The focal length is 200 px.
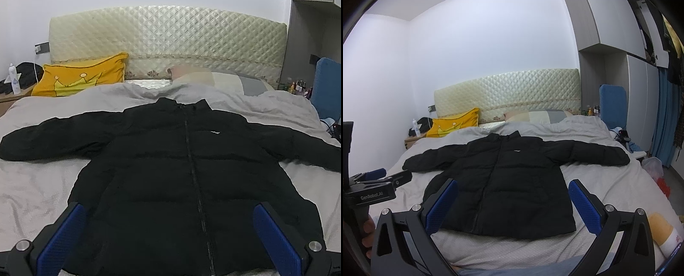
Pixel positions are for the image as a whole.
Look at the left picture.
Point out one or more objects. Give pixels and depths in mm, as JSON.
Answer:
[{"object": "nightstand", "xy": [6, 100], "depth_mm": 984}, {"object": "pale pillow", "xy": [213, 81], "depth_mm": 1039}, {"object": "black puffer jacket", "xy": [177, 188], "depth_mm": 424}, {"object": "yellow crown pillow", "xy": [81, 79], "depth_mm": 1052}, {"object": "blue chair", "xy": [330, 89], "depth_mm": 920}, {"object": "quilted headboard", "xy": [167, 44], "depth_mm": 1192}]

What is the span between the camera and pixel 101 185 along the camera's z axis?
41.9 cm

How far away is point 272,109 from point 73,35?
1305 mm

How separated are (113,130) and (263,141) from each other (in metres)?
0.498

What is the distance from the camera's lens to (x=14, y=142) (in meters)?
0.549

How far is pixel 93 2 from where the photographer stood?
41.48 inches

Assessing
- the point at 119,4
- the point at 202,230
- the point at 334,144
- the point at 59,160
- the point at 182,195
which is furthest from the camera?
the point at 119,4

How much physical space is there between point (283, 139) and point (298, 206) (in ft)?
0.936

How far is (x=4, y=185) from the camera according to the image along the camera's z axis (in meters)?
0.432

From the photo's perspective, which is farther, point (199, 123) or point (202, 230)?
point (199, 123)

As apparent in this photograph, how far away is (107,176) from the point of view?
0.453 m

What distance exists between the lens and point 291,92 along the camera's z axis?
1261 millimetres

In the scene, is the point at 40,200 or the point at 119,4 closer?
the point at 40,200

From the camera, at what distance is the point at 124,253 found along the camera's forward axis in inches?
10.88

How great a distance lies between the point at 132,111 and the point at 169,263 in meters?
0.550

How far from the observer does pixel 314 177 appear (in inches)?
20.42

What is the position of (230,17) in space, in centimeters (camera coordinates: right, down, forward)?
(39.2, -79.8, 108.8)

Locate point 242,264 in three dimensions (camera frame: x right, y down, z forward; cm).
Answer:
(12.4, 21.4, 27.1)
